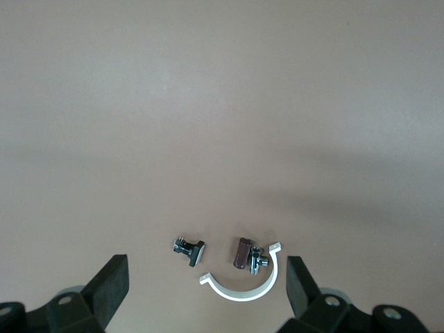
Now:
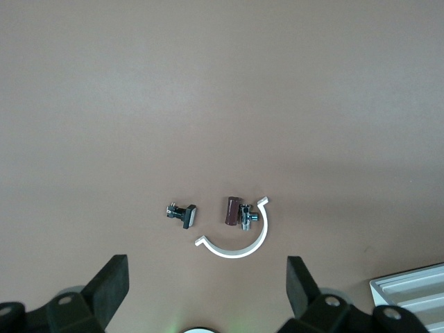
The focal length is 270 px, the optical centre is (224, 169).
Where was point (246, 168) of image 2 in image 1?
[262, 210]
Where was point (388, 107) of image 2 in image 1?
[421, 164]
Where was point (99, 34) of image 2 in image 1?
[121, 55]
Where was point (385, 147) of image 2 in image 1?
[412, 205]
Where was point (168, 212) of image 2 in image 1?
[175, 247]
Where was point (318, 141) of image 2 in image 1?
[341, 191]
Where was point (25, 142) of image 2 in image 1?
[34, 158]
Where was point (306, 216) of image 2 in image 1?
[318, 266]
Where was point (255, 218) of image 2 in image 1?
[265, 263]
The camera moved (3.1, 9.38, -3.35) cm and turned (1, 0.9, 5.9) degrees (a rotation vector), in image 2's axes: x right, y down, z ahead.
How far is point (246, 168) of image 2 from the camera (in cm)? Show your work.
In image 1: (262, 210)
Lens distortion: small
Without the rotation = (262, 210) rotated by (-1, -0.9, -5.9) degrees = (262, 211)
Disparity in y = 211 - 168 = 43 px
Pixels from centre = 211 - 169 = 42 px
Depth = (focal length * move down - pixels from centre * move ahead) / disparity = (270 * 9.38 - 42 * (-3.35)) / 43 = (2532.6 - (-140.7)) / 43 = 2673.3 / 43 = 62.2 cm
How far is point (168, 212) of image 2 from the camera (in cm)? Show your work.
In image 1: (175, 247)
Lens distortion: small
Without the rotation = (175, 247) rotated by (-1, -0.9, -5.9) degrees = (179, 257)
Disparity in y = 257 - 212 = 45 px
Pixels from centre = 257 - 169 = 88 px
Depth = (focal length * move down - pixels from centre * move ahead) / disparity = (270 * 9.38 - 88 * (-3.35)) / 45 = (2532.6 - (-294.8)) / 45 = 2827.4 / 45 = 62.8 cm
